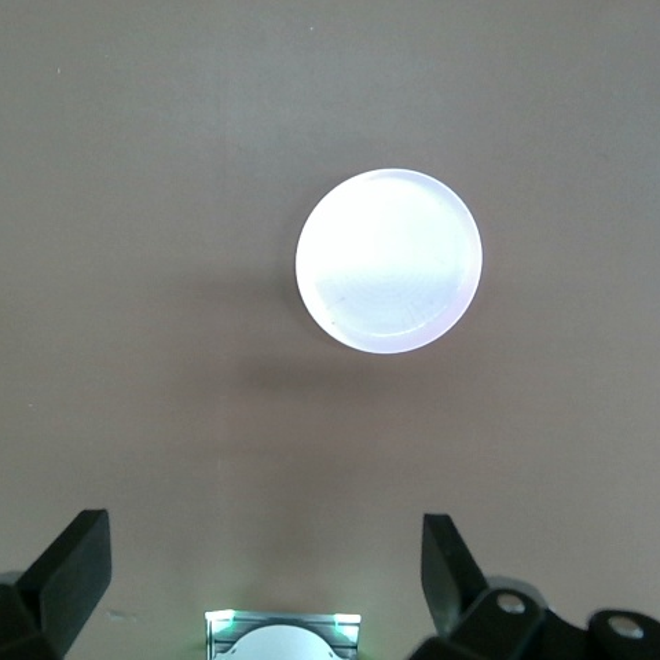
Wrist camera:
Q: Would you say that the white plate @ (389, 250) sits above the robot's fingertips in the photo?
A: yes
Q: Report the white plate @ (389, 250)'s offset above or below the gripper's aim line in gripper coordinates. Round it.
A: up by 10 cm
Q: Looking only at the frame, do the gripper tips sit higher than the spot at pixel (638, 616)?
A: yes
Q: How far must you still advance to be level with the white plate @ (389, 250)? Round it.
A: 39 cm
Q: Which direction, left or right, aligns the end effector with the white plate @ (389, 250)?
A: right
